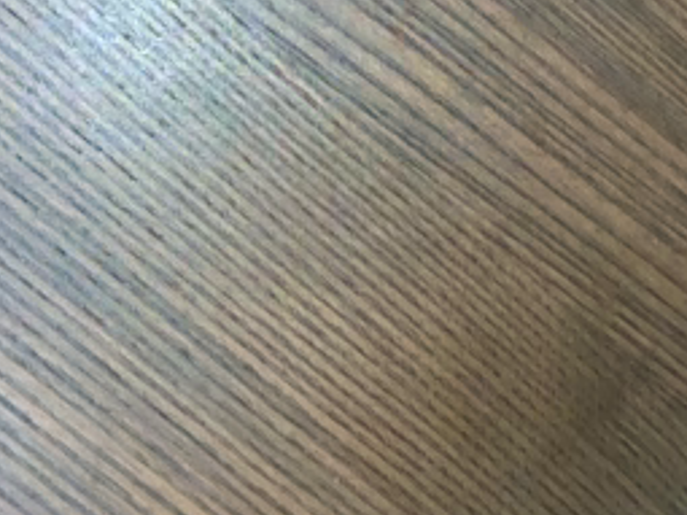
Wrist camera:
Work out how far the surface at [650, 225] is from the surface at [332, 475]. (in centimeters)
roughly 6.8 cm
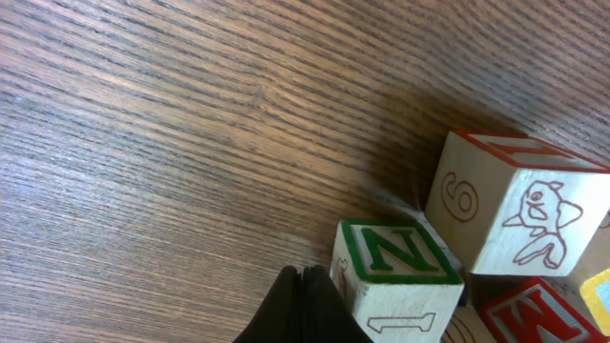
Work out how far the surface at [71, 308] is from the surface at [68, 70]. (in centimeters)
roughly 8.7 cm
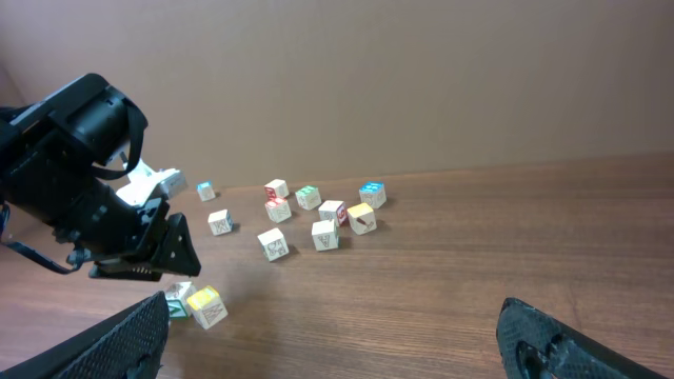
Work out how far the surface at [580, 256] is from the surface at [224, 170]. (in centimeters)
roughly 65.6 cm
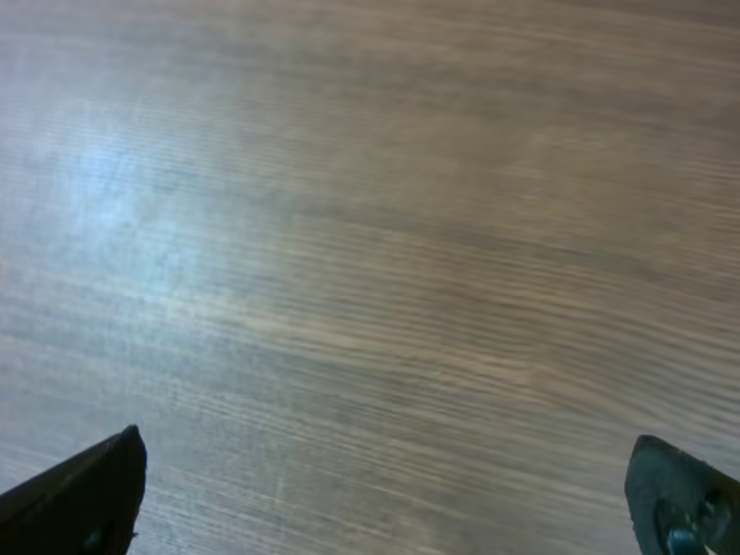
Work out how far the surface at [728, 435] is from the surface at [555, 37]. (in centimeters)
roughly 15.3 cm
